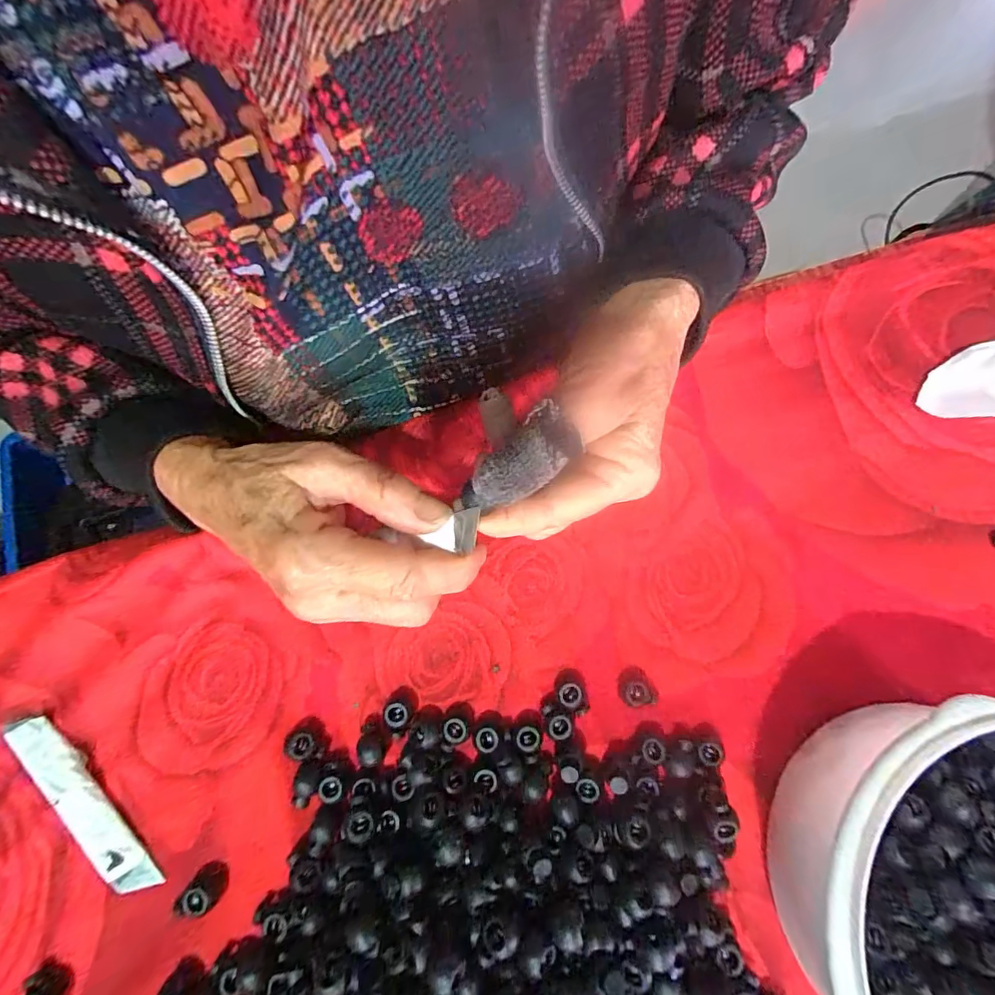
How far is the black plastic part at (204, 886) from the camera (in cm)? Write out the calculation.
Endpoints: (224, 863), (183, 917)
Physical size ≈ 3.2 cm
Size in the image = √((224 − 183)² + (917 − 863)²) = 68 px
Focal length ≈ 470 px
Depth = focal length × physical size ÷ size in the image = 470 × 3.2 ÷ 68 = 22.1 cm
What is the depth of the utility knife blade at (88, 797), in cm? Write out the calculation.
Endpoints: (22, 719), (144, 889)
Physical size ≈ 10.0 cm
Size in the image = √((144 − 22)² + (889 − 719)²) = 209 px
Depth = focal length × physical size ÷ size in the image = 470 × 10.0 ÷ 209 = 22.5 cm
